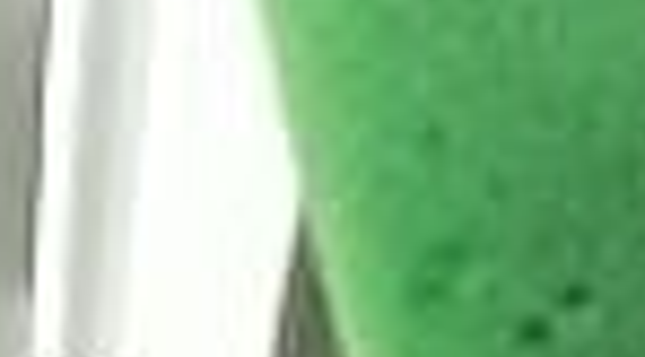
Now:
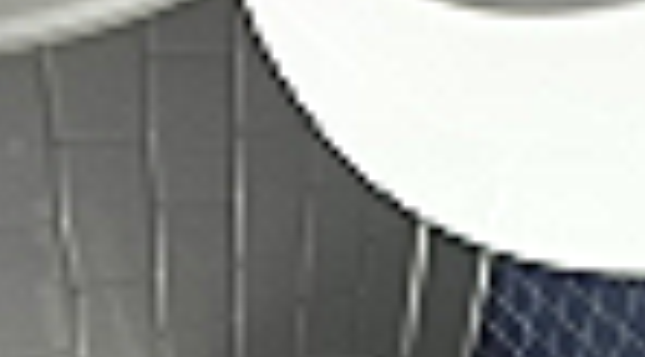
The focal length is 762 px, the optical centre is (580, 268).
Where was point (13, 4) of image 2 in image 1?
out of view
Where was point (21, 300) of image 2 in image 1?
out of view
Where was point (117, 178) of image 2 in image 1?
out of view
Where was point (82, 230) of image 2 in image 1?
out of view
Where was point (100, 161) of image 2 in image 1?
out of view
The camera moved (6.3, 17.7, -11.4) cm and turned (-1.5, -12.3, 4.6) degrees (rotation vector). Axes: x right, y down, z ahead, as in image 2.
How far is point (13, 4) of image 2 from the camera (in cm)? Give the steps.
In image 1: out of view, so can't triangulate
Estimated depth ≈ 37.7 cm
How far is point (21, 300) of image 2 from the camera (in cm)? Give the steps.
In image 1: out of view, so can't triangulate
Estimated depth ≈ 71.9 cm
